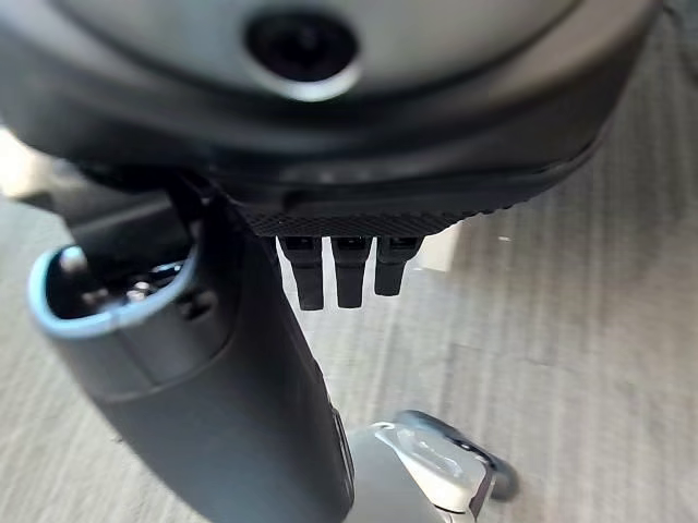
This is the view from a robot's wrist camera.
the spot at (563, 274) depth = 60.0cm
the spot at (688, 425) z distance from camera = 50.5cm
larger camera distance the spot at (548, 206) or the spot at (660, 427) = the spot at (548, 206)
